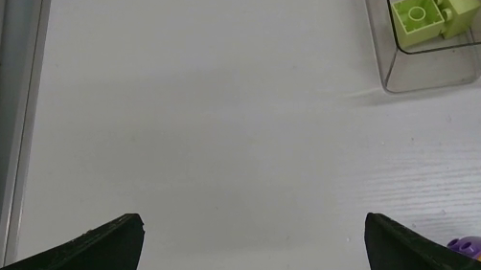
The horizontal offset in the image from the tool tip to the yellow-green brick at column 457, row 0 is 15.4 centimetres right.
